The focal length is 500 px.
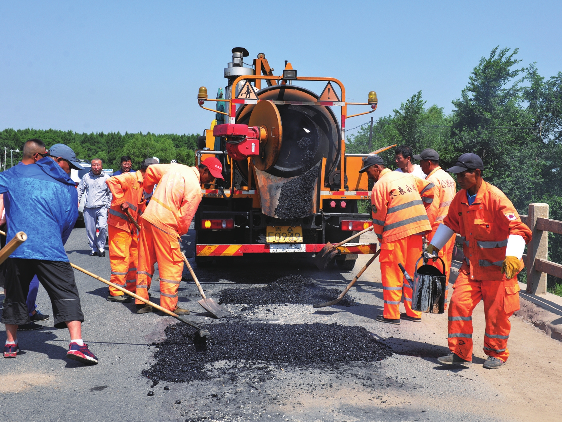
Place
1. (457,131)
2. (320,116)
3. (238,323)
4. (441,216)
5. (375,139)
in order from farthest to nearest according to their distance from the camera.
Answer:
(375,139) → (457,131) → (320,116) → (441,216) → (238,323)

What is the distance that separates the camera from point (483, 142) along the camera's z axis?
2942 centimetres

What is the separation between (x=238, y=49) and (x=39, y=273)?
604 cm

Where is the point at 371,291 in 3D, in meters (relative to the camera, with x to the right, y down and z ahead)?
(1.24, 1.10, 6.77)

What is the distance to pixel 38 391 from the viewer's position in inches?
131

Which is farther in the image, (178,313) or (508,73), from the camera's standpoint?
(508,73)

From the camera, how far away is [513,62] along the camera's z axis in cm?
3081

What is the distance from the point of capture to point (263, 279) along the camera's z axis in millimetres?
7212

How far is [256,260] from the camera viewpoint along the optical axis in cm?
886

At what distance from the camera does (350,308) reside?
5.77 meters

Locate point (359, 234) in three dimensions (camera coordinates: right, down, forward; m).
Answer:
(0.99, 0.30, 6.25)

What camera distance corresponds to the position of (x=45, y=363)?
3833 millimetres

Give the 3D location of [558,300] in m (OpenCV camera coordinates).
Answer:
(3.17, 1.02, 5.64)

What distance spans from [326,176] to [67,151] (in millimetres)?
3744

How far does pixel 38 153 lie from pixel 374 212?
325 centimetres

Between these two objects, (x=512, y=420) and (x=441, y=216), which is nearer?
(x=512, y=420)

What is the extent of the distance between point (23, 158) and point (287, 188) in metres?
3.22

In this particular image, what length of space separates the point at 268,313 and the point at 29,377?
8.21 feet

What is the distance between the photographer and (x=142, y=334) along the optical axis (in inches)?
181

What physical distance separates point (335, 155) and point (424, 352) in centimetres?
361

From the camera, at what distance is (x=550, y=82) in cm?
3272

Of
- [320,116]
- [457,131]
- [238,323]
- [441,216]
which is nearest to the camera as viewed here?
[238,323]

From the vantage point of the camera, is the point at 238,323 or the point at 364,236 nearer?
the point at 238,323
